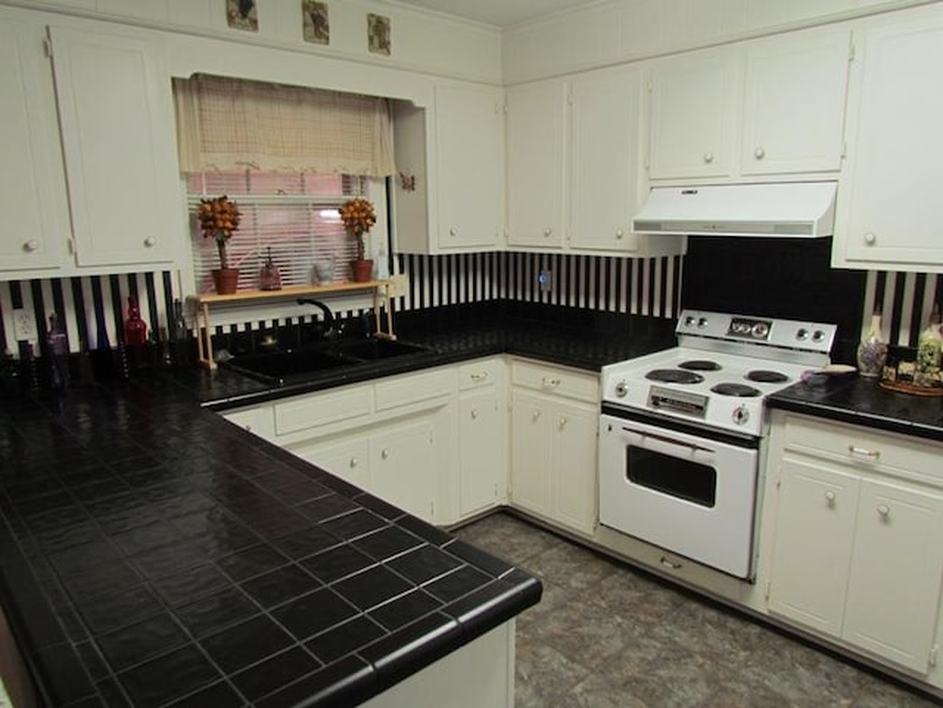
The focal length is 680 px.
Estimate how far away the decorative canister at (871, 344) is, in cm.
267.4
